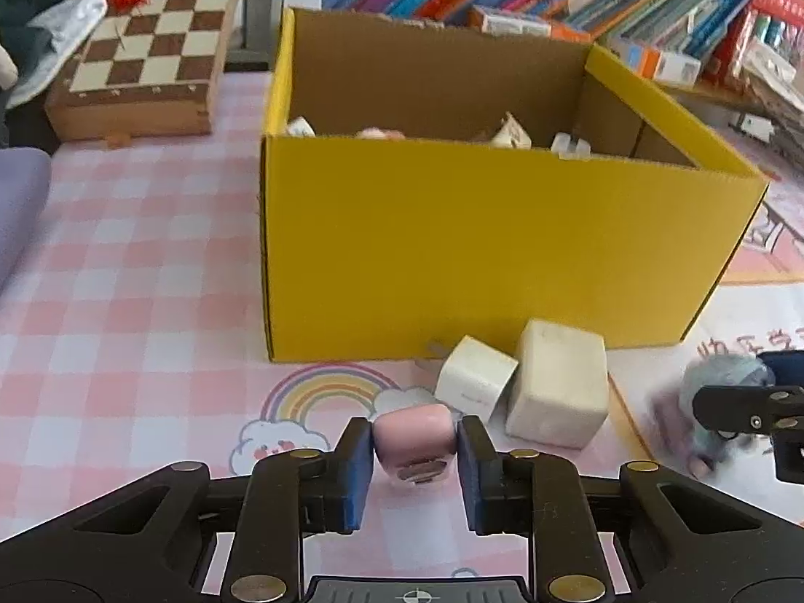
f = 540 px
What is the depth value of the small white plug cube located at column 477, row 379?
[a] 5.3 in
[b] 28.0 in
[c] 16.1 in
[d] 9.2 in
[d]
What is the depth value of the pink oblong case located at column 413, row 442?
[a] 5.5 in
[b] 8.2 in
[a]
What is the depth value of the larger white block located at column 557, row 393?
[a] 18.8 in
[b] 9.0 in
[b]
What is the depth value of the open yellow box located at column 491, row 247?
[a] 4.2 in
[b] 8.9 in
[b]
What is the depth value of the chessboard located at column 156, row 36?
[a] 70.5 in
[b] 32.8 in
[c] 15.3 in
[c]
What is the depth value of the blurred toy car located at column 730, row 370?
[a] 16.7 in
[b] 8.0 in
[b]
